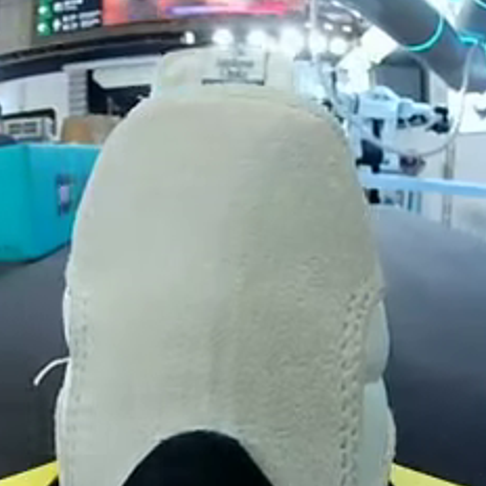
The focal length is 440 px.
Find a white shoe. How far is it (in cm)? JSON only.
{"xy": [225, 313], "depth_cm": 7.0}
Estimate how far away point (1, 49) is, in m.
5.04
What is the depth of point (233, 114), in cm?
7.3
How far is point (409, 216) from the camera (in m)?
0.88
